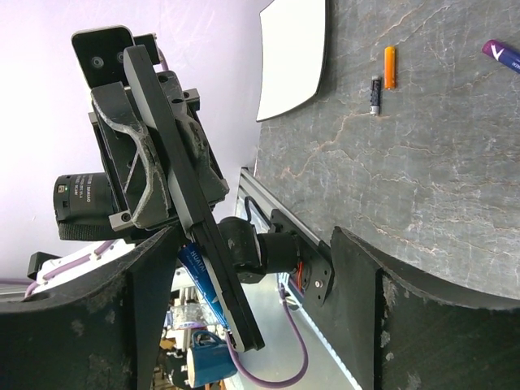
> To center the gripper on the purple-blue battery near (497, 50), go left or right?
right
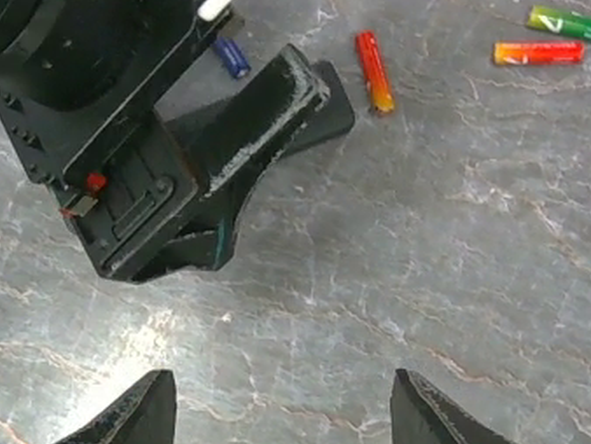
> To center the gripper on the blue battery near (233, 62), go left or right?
left
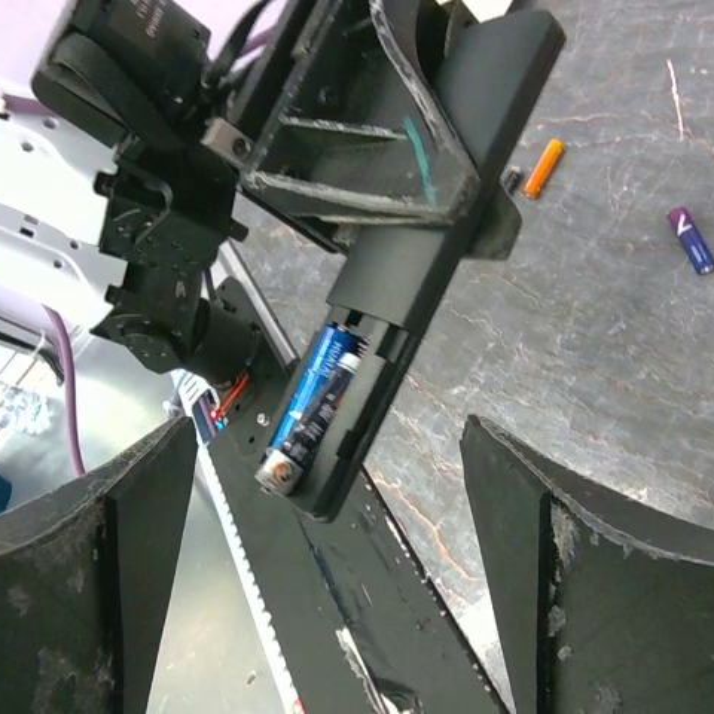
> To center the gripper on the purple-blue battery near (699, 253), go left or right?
right
